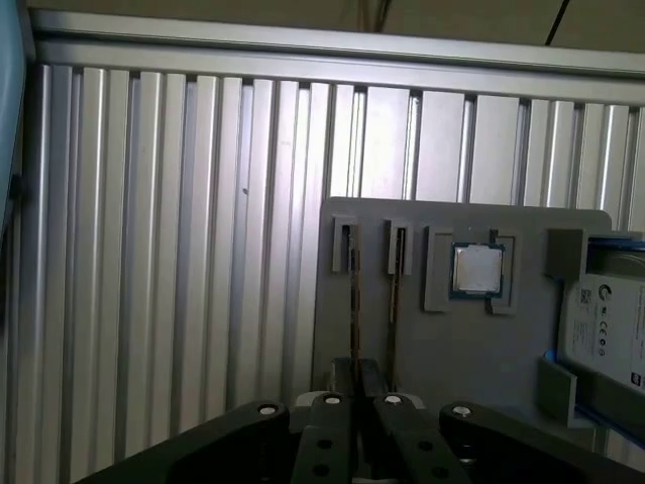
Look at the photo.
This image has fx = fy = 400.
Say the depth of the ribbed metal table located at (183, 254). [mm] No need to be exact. About 283 millimetres
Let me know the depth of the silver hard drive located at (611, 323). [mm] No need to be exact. About 229 millimetres
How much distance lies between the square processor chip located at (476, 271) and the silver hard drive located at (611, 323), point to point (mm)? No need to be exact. About 80 millimetres
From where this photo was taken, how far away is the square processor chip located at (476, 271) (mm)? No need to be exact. About 266 millimetres
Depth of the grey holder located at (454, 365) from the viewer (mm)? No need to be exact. About 280 millimetres
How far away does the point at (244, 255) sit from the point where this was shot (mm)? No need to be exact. About 284 millimetres
